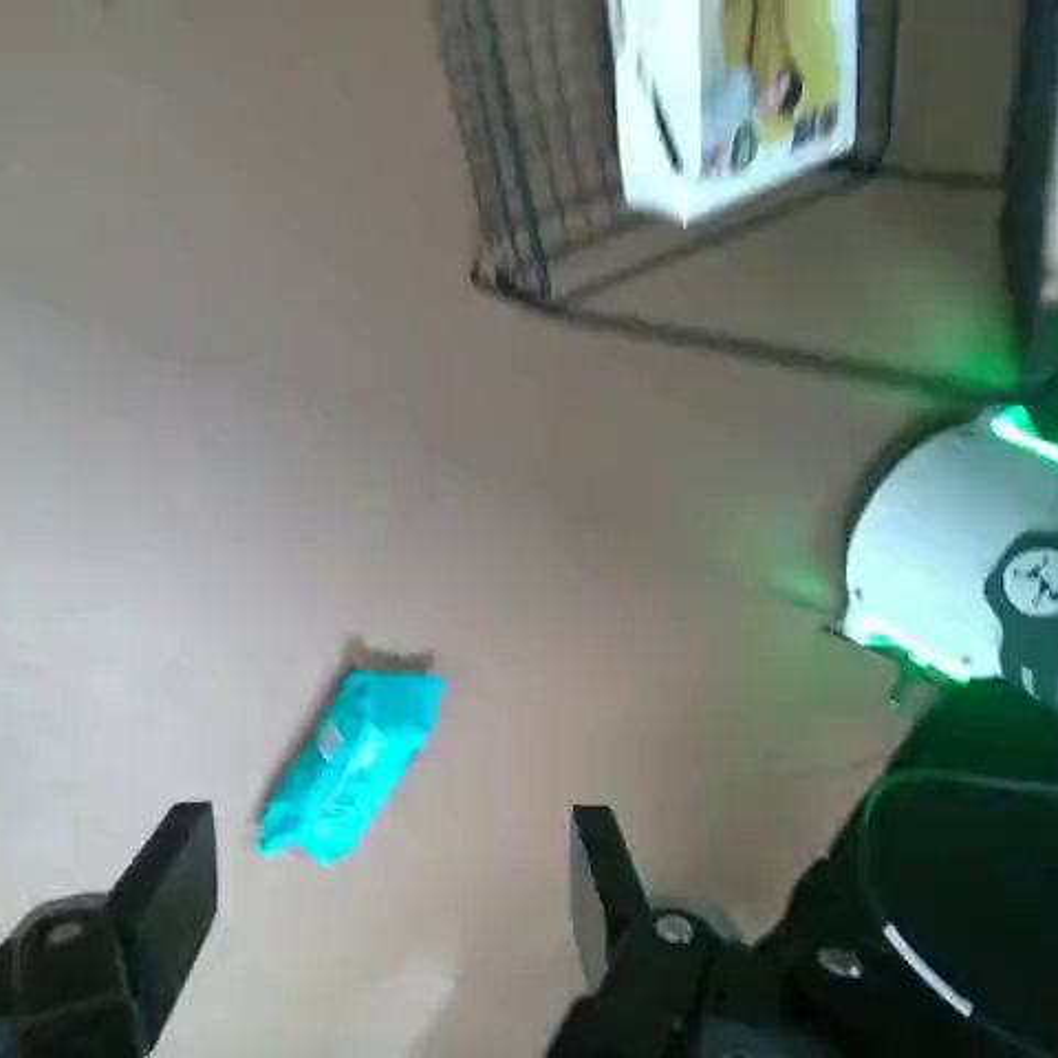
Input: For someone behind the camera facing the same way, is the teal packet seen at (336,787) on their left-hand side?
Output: Yes
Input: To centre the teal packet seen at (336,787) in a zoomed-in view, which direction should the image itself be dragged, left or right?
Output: Right
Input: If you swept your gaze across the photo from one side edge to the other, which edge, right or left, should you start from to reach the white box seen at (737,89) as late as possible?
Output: Left
